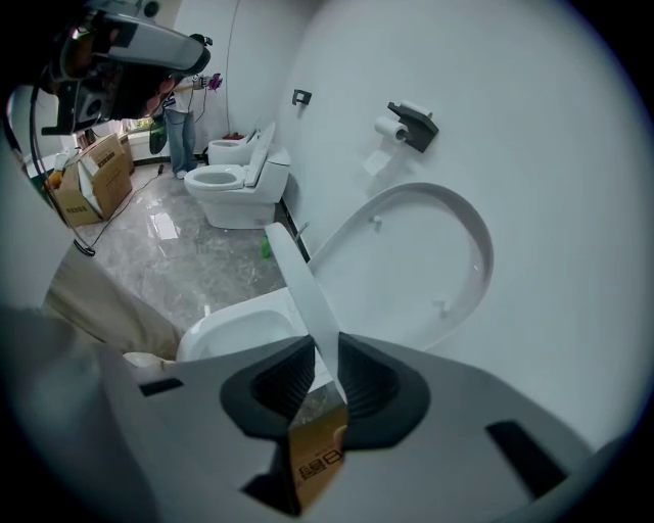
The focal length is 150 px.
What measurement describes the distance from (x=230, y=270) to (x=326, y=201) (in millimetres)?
797

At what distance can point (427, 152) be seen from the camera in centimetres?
38.9

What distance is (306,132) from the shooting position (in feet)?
3.348

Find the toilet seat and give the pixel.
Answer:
(305, 292)

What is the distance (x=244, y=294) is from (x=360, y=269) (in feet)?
2.672

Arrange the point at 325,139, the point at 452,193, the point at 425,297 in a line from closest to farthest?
the point at 452,193, the point at 425,297, the point at 325,139

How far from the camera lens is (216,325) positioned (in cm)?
41.0

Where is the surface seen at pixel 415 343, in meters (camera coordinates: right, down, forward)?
(0.211, 0.204, 0.306)

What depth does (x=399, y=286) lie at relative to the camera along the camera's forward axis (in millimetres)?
346

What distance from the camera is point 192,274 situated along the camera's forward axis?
84.2 centimetres

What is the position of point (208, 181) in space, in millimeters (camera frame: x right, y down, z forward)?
(-875, -572, 920)

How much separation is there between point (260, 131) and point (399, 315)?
1.968 meters

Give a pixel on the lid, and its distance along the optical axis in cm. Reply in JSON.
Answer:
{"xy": [419, 265], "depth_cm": 31.0}

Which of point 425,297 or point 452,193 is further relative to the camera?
point 425,297

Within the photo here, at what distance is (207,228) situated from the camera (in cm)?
109.7

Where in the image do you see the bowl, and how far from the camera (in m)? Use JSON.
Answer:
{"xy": [240, 331], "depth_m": 0.510}

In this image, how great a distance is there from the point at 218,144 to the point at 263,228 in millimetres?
1180

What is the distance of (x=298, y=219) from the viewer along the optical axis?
1275 millimetres

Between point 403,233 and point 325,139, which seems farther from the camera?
point 325,139

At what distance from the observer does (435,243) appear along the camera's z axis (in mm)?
282
